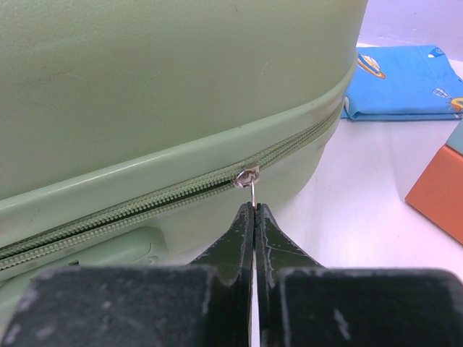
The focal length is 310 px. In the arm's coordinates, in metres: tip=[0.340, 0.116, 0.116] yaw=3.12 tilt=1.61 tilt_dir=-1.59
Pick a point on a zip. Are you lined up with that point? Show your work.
Zip: at (212, 183)
Going straight down, the gripper lands at: (246, 294)
Offset right in the picture ~ -0.021 m
Offset up in the picture ~ 0.007 m
Picture right, in the arm's axes = (cos(yaw), sin(yaw)) = (cos(3.12), sin(3.12)) = (-1.000, 0.022)
Picture up, in the arm's axes = (-sin(yaw), cos(yaw)) = (-0.022, -1.000)
Move = offset right * picture right + offset up * picture up = -0.021 * (-1.000, 0.022) + 0.007 * (-0.022, -1.000) = (0.021, -0.007) m
New position = tip + move = (0.340, 0.116) + (0.021, -0.007) = (0.361, 0.109) m
Length of the move = sqrt(0.021**2 + (-0.007)**2) = 0.022 m
Lined up (within 0.02 m)? 0.022 >= 0.02, so no
